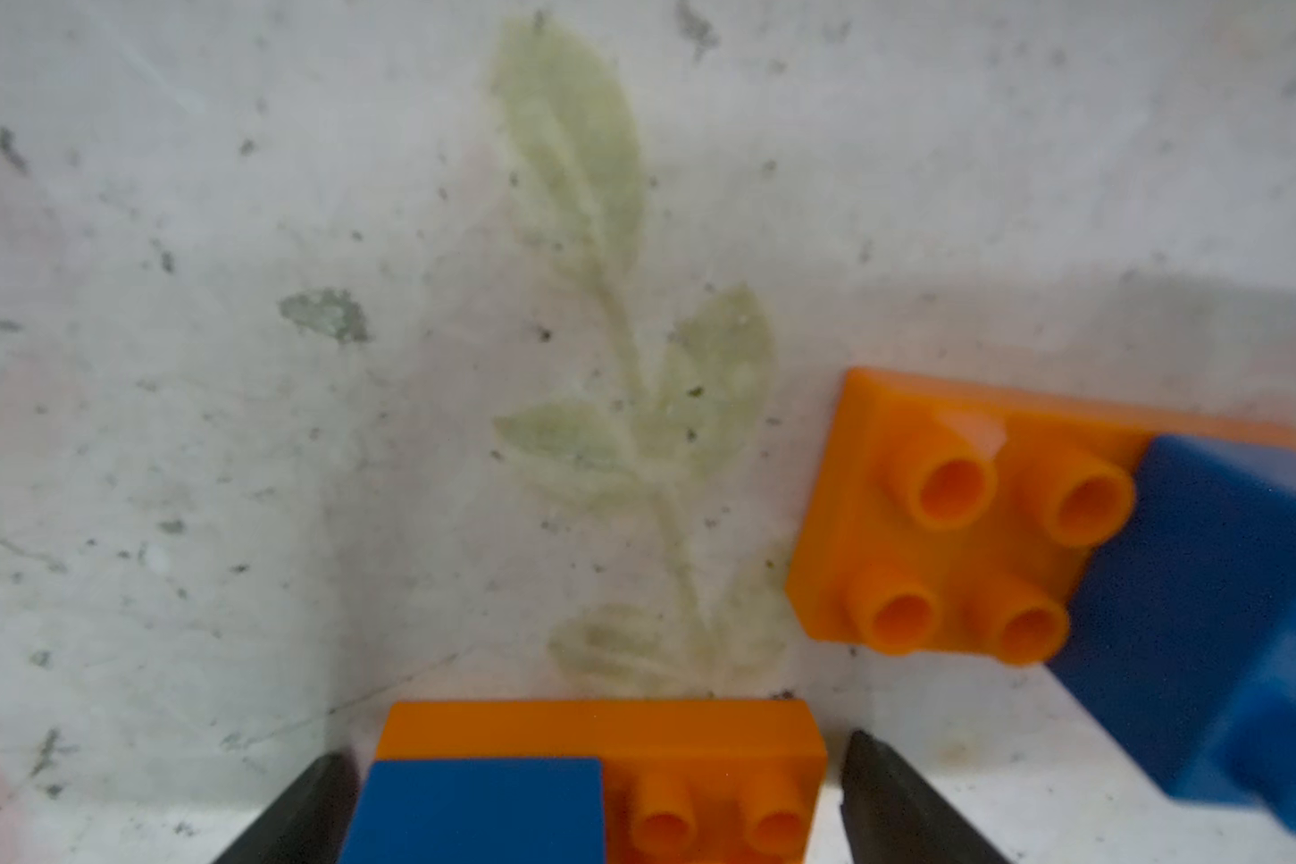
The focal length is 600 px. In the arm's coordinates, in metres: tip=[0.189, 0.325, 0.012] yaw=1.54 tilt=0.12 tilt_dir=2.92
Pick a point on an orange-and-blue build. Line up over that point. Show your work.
Orange-and-blue build: at (713, 730)
Spot straight below the gripper: (600, 781)
Error right in the picture ~ 0.016 m
Error up in the picture ~ 0.013 m
Picture right, in the arm's axes = (cos(yaw), sin(yaw)) = (cos(1.54), sin(1.54)) = (0.031, 1.000)
Picture up, in the arm's axes = (-sin(yaw), cos(yaw)) = (-1.000, 0.031)
Move = error right * picture right + error up * picture up = 0.016 * (0.031, 1.000) + 0.013 * (-1.000, 0.031) = (-0.013, 0.016) m
Target = tip + move = (0.189, 0.325) + (-0.013, 0.016) = (0.176, 0.341) m
Length of the move = sqrt((-0.013)**2 + 0.016**2) = 0.021 m
Lined up already (within 0.02 m)? 0.021 >= 0.02, so no
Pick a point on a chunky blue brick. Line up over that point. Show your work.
Chunky blue brick: at (1250, 621)
Spot straight below the gripper: (600, 781)
Error right in the picture ~ 0.060 m
Error up in the picture ~ 0.046 m
Picture right, in the arm's axes = (cos(yaw), sin(yaw)) = (cos(1.54), sin(1.54)) = (0.031, 1.000)
Picture up, in the arm's axes = (-sin(yaw), cos(yaw)) = (-1.000, 0.031)
Move = error right * picture right + error up * picture up = 0.060 * (0.031, 1.000) + 0.046 * (-1.000, 0.031) = (-0.044, 0.061) m
Target = tip + move = (0.189, 0.325) + (-0.044, 0.061) = (0.145, 0.386) m
Length of the move = sqrt((-0.044)**2 + 0.061**2) = 0.075 m
Lined up already (within 0.02 m)? 0.075 >= 0.02, so no
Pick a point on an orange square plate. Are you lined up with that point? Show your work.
Orange square plate: at (945, 545)
Spot straight below the gripper: (600, 781)
Error right in the picture ~ 0.040 m
Error up in the picture ~ 0.045 m
Picture right, in the arm's axes = (cos(yaw), sin(yaw)) = (cos(1.54), sin(1.54)) = (0.031, 1.000)
Picture up, in the arm's axes = (-sin(yaw), cos(yaw)) = (-1.000, 0.031)
Move = error right * picture right + error up * picture up = 0.040 * (0.031, 1.000) + 0.045 * (-1.000, 0.031) = (-0.044, 0.041) m
Target = tip + move = (0.189, 0.325) + (-0.044, 0.041) = (0.145, 0.366) m
Length of the move = sqrt((-0.044)**2 + 0.041**2) = 0.060 m
Lined up (within 0.02 m)? 0.060 >= 0.02, so no
